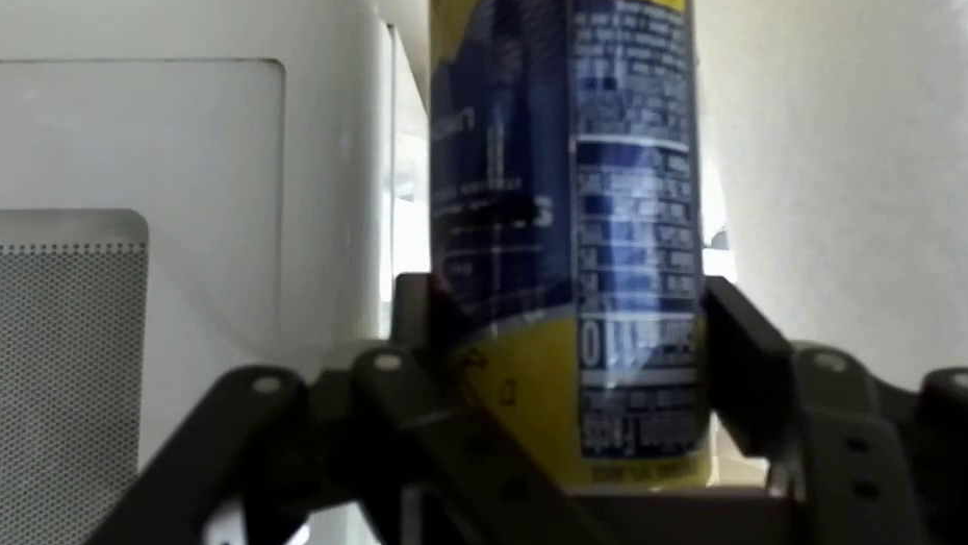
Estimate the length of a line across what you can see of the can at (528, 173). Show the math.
True size: about 5.1 cm
Opposite edges: (431, 177), (697, 167)
Apparent size = sqrt((697 - 431)^2 + (177 - 167)^2) = 266 px
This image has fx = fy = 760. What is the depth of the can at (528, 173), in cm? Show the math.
Depth = focal length * true size / apparent size = 760 * 5.1 / 266 = 14.6 cm
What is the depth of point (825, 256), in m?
0.17
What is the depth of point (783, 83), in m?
0.18
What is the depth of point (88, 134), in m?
0.20
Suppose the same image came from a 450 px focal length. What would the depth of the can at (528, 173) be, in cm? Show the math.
Depth = focal length * true size / apparent size = 450 * 5.1 / 266 = 8.6 cm
